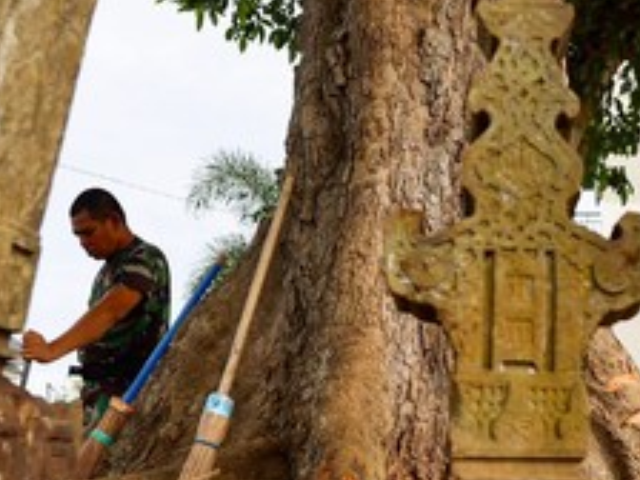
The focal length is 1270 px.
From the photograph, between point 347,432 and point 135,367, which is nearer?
point 347,432

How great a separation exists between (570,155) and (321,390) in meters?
1.29

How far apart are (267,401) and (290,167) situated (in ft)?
2.84

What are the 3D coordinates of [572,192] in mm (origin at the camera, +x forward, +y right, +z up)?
(2805, 564, 106)

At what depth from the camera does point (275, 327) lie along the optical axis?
4315 mm

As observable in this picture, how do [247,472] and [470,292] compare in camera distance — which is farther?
[247,472]

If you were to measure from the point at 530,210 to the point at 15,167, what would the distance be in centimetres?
107

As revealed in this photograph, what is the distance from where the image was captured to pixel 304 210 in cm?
440

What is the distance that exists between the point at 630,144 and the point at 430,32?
542 centimetres

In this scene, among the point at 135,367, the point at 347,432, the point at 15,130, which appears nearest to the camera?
the point at 15,130

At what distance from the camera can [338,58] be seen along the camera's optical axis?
14.7 feet

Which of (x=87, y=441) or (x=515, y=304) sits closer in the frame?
(x=515, y=304)

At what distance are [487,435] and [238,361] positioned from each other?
1.68m

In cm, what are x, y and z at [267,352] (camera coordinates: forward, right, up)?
(429, -17, -37)

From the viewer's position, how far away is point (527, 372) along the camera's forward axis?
2744 mm

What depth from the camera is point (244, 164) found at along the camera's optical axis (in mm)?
21896

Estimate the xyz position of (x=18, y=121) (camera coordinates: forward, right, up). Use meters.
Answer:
(2.67, -0.59, 0.24)

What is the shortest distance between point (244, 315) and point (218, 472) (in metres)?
0.66

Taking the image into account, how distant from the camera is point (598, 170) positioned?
9436mm

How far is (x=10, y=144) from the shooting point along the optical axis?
2.66 metres

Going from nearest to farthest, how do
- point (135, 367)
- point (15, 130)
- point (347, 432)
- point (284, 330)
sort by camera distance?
point (15, 130)
point (347, 432)
point (284, 330)
point (135, 367)

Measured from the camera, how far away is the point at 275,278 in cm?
446

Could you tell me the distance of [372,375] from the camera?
3.74 m
